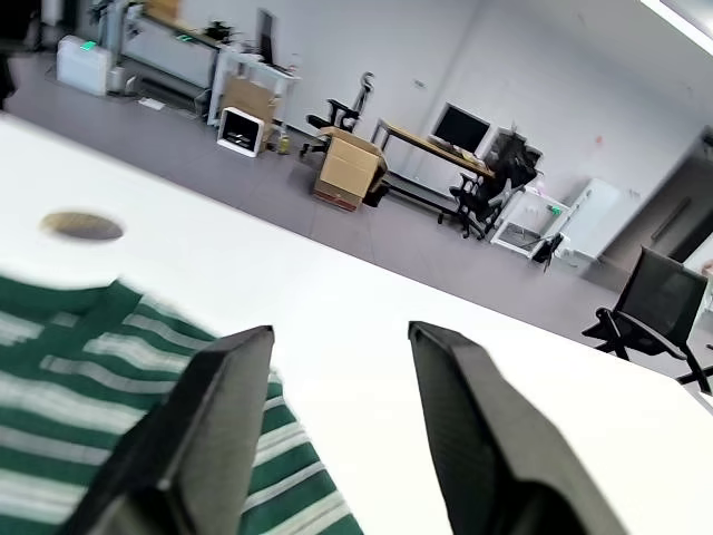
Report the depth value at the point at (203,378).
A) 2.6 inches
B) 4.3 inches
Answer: A) 2.6 inches
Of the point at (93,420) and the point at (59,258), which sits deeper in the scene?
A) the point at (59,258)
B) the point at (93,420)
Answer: A) the point at (59,258)
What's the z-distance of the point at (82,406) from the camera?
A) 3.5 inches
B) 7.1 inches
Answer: B) 7.1 inches
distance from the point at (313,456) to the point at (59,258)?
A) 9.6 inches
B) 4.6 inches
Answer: A) 9.6 inches
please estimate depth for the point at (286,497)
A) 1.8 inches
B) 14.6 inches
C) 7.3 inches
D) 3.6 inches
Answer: C) 7.3 inches
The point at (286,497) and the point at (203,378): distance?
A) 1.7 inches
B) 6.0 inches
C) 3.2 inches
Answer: B) 6.0 inches
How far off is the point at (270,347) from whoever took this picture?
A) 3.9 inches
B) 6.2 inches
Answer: A) 3.9 inches
